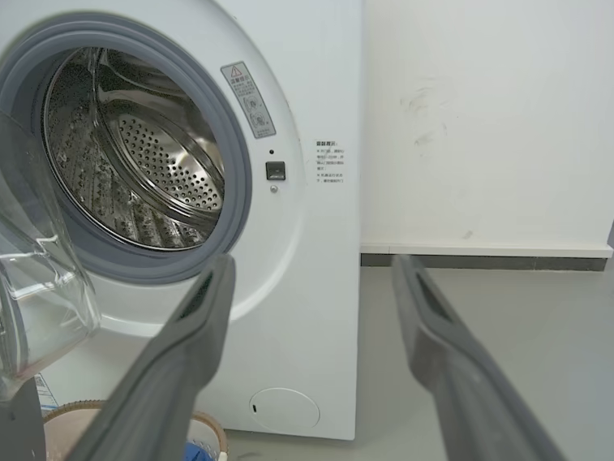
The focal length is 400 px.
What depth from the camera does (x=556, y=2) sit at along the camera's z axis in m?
0.86

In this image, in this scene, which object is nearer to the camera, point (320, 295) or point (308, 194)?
point (308, 194)

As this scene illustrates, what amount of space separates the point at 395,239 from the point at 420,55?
0.47 metres

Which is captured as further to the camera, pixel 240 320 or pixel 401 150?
pixel 401 150

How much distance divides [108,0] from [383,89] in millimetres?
694

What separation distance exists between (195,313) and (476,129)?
40.63 inches

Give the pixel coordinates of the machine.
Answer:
(309, 320)

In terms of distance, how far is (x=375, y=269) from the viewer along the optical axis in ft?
3.80

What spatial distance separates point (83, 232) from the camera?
59.2cm

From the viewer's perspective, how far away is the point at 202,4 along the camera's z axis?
395 mm

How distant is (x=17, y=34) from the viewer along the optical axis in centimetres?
44.0

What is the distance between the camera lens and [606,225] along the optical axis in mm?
1047

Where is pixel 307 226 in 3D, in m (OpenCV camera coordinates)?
(0.000, -0.005, 0.473)

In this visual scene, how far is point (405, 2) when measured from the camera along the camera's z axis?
89.4 cm

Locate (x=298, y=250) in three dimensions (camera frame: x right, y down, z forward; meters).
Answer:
(-0.012, 0.024, 0.489)

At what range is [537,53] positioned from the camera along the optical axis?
90.3 cm

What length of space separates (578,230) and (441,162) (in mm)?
421

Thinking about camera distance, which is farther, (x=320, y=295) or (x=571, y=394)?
(x=571, y=394)
